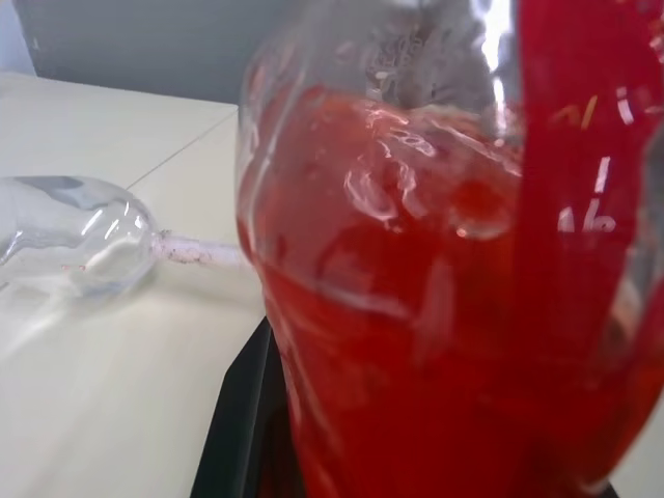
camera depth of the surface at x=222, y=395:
6.7 centimeters
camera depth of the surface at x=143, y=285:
24.5 centimeters
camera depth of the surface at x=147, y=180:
35.6 centimeters
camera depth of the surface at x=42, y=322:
21.8 centimeters
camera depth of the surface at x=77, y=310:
22.6 centimeters
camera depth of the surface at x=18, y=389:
18.7 centimeters
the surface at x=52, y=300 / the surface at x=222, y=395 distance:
21.7 centimeters
